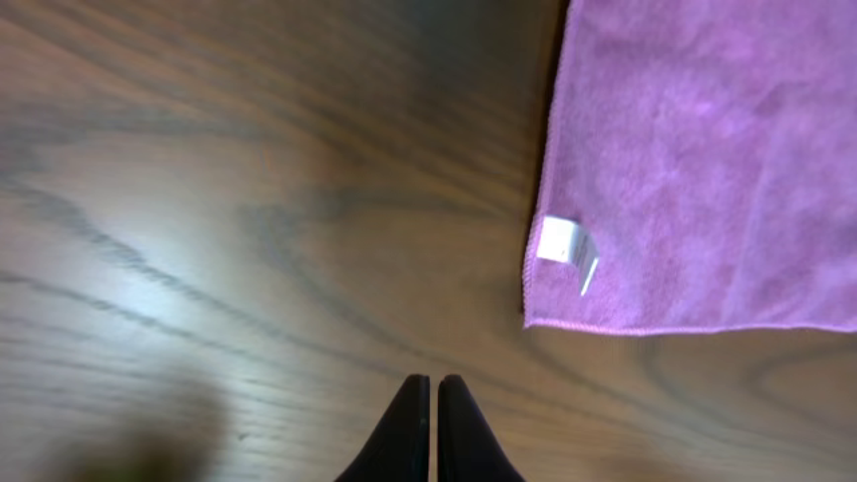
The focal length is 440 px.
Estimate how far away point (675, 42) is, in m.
0.207
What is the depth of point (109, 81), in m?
0.144
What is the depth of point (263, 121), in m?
0.160
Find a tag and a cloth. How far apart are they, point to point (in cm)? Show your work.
Tag: pixel (567, 245), depth: about 20.7 cm
Cloth: pixel (700, 168), depth: about 22.8 cm
Difference across the image: about 8.7 cm
Depth difference = 22.8 - 20.7 = 2.1 cm
Straight-line distance = sqrt(difference across the image^2 + depth difference^2) = sqrt(8.7^2 + 2.1^2) = 8.9 cm
